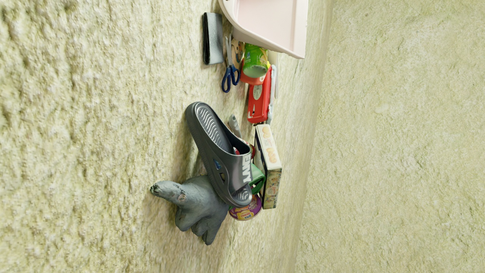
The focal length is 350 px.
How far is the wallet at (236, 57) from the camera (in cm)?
98.2
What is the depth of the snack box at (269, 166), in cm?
103.2
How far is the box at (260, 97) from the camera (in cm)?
114.6
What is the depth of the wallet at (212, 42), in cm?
84.3
